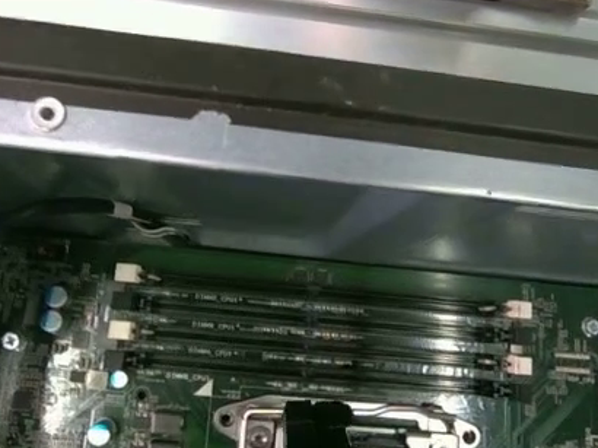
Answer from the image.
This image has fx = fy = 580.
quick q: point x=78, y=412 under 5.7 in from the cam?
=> No
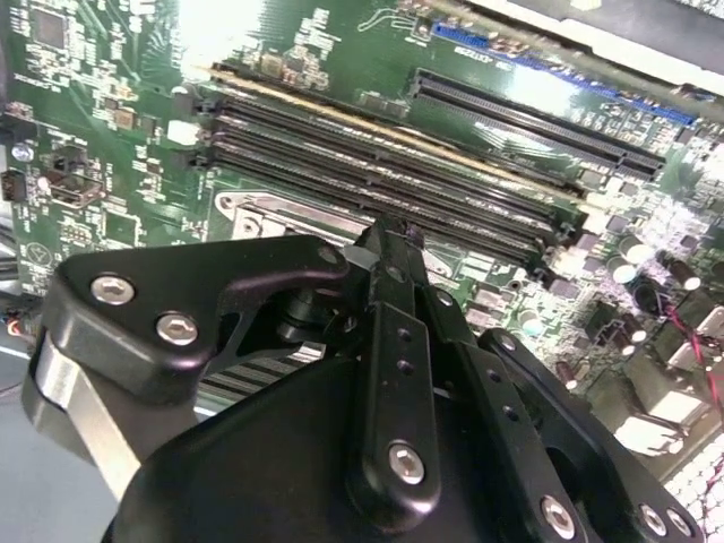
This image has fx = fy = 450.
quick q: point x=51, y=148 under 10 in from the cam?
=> Yes
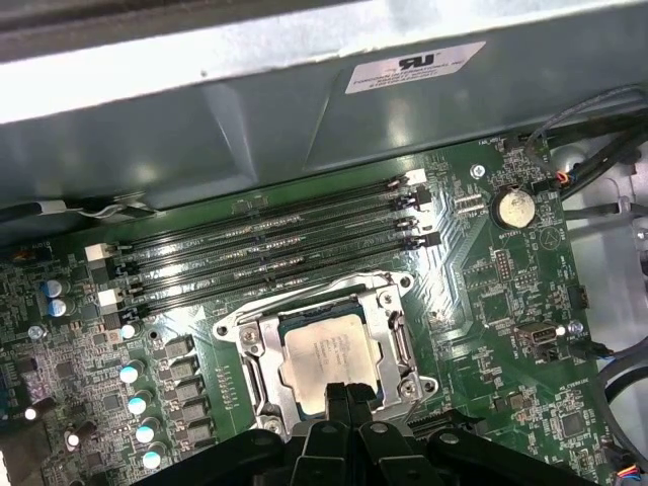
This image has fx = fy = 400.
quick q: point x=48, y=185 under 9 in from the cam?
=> Yes
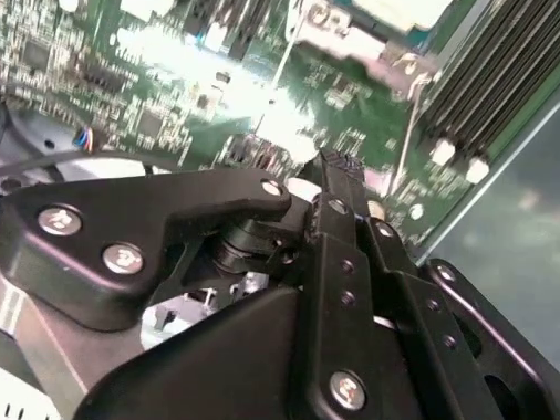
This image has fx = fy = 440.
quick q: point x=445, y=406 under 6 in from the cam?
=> Yes
